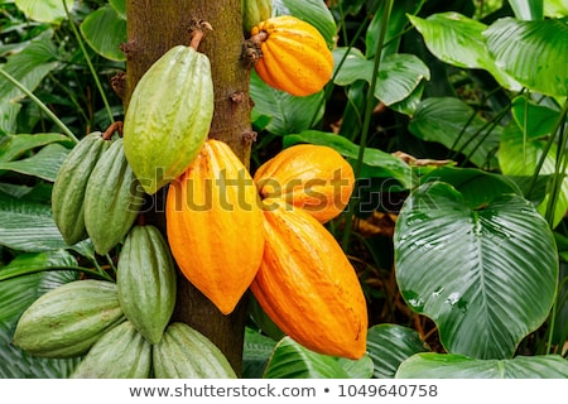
**Question:** The green leaf @ (476, 268) width (inches)?
**Answer:** Approx. 8.4 inches

**Question:** What gripper opening do I need for the ripe cacao pod @ (216, 225) (inches)?
**Answer:** Approx. 3.8 inches

**Question:** Does the green cacao pod @ (168, 116) fit in 2 inches of space side to side?
**Answer:** No

**Question:** Length of the ripe cacao pod @ (216, 225) (inches)?
**Answer:** Approx. 7.0 inches

**Question:** How distant is the green cacao pod @ (168, 116) from the ripe cacao pod @ (216, 225) (inches)?
**Answer:** Approx. 4.7 inches

